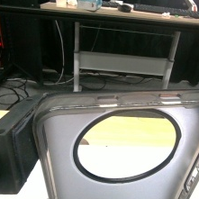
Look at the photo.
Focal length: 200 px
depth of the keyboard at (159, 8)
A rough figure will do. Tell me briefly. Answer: 1.2 metres.
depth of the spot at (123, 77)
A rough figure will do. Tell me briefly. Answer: 2.1 metres.
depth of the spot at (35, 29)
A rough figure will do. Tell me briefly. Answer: 1.5 metres.
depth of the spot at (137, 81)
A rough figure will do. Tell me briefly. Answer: 2.1 metres.
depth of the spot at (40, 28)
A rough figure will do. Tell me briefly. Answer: 1.6 metres.
